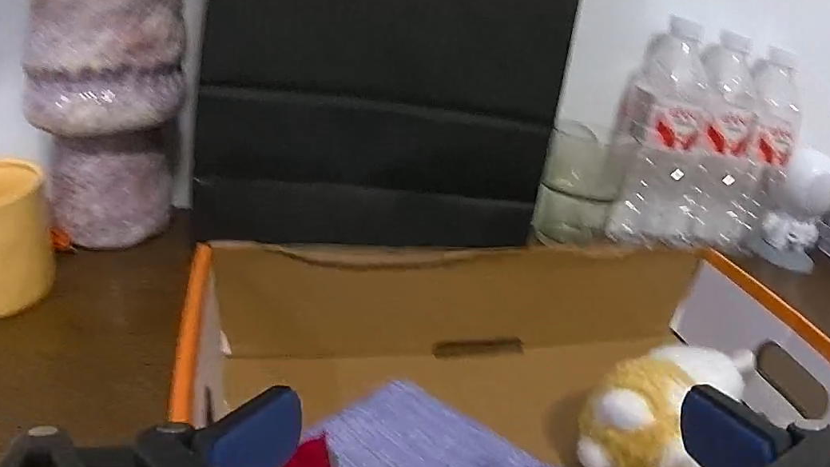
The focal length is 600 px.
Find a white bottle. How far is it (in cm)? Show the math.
Location: (657, 208)
Endpoints: (626, 126), (702, 135)
Apparent span = sqrt((702 - 626)^2 + (135 - 126)^2) = 77 px
Real span: about 7.2 cm
Depth = focal length * real span / apparent span = 600 * 7.2 / 77 = 56.1 cm
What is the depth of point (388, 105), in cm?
39.3
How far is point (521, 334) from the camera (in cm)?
37.3
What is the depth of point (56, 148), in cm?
34.9
